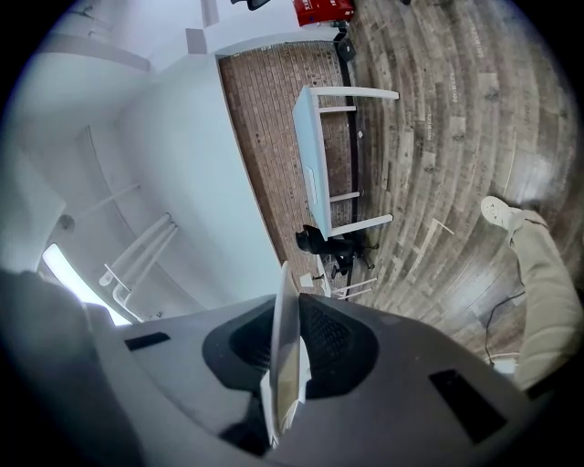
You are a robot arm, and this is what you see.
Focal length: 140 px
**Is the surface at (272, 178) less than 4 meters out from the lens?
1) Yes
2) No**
1

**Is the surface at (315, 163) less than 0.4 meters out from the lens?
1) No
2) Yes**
1

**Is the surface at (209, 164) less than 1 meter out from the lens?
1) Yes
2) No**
2

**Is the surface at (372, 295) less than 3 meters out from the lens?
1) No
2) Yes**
2

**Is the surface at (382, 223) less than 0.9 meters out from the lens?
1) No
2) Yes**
1

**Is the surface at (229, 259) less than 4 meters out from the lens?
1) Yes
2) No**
1

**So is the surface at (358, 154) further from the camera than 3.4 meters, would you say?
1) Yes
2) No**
2

